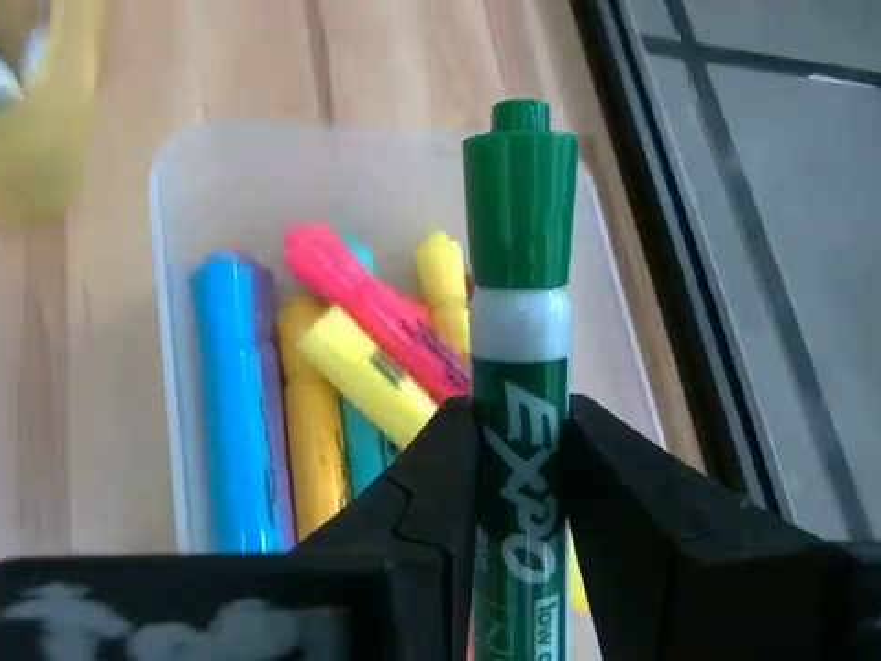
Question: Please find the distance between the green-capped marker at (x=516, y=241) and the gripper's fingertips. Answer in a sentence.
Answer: The distance separating the green-capped marker at (x=516, y=241) from the fingertips is 3.9 centimetres.

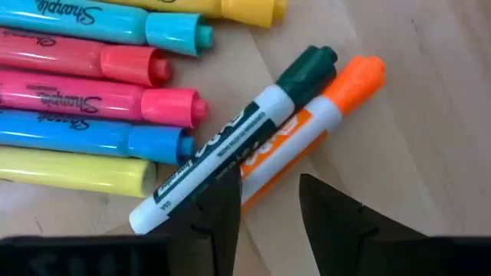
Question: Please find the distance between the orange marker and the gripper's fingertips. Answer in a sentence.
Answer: The distance separating the orange marker from the fingertips is 2.6 centimetres.

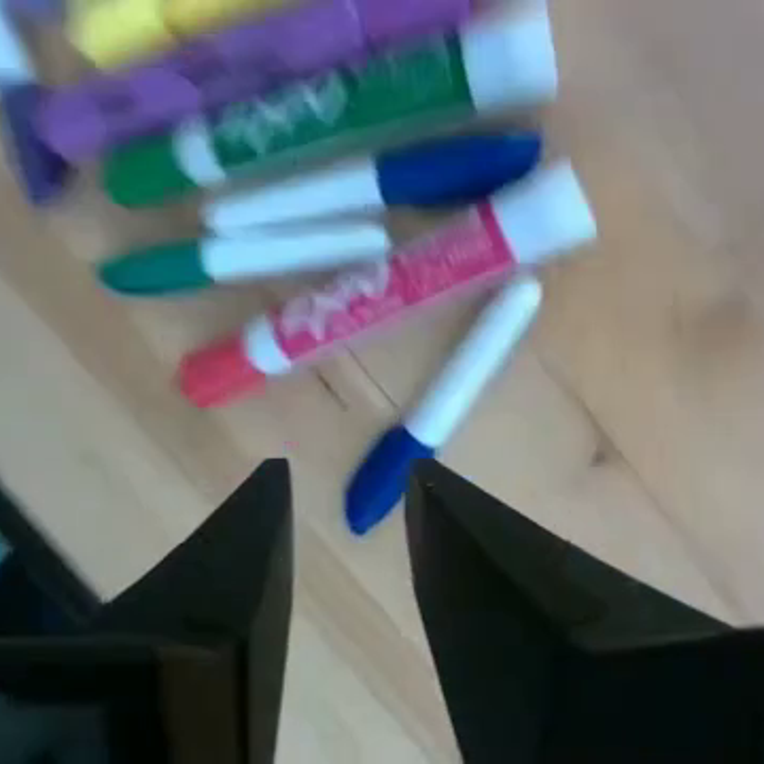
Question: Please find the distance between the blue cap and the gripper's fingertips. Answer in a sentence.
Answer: The distance separating the blue cap from the fingertips is 9.1 centimetres.

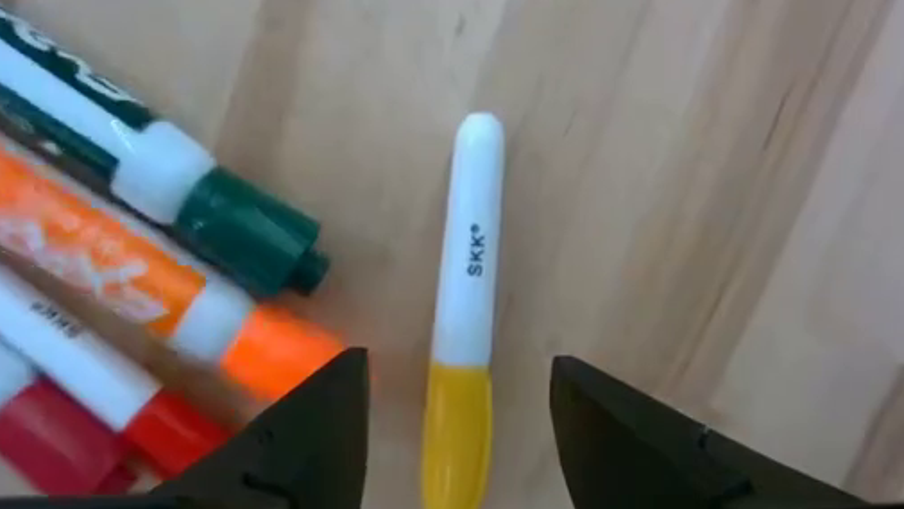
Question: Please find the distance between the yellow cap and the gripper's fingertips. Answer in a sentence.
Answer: The distance separating the yellow cap from the fingertips is 2.1 centimetres.

